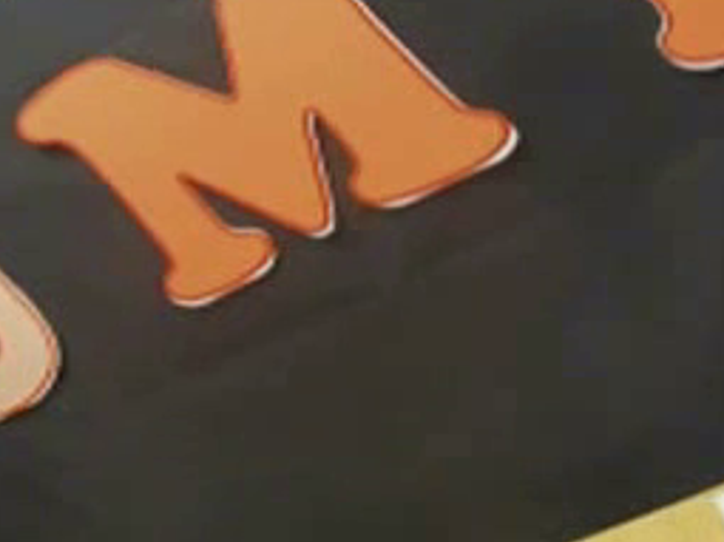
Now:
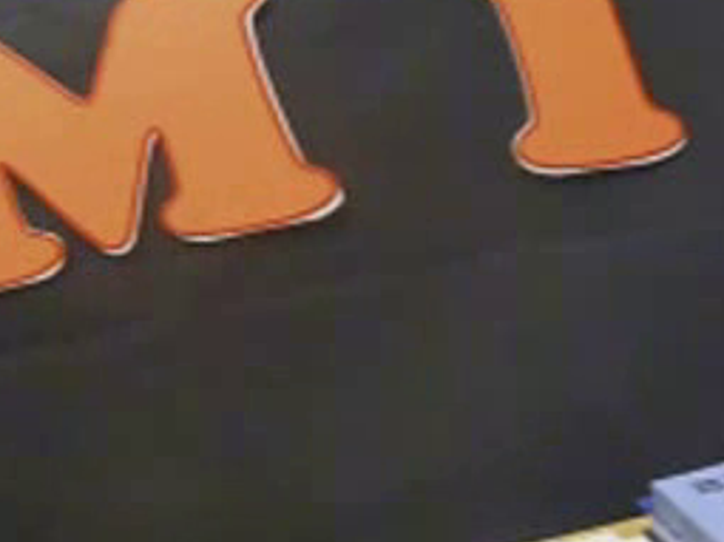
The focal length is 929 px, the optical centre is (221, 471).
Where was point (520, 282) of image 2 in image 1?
out of view
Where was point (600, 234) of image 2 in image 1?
out of view
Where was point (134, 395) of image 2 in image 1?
[391, 364]
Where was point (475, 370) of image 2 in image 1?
[715, 269]
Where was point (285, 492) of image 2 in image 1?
[564, 429]
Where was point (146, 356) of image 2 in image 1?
[390, 324]
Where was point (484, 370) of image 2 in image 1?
out of view
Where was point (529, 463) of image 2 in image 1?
out of view
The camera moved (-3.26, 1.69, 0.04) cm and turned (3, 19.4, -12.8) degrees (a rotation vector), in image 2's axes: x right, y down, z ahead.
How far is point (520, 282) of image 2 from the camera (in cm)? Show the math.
In image 1: out of view, so can't triangulate
Depth by eye ≈ 75.5 cm
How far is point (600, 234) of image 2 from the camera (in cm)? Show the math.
In image 1: out of view, so can't triangulate
Depth by eye ≈ 73.3 cm
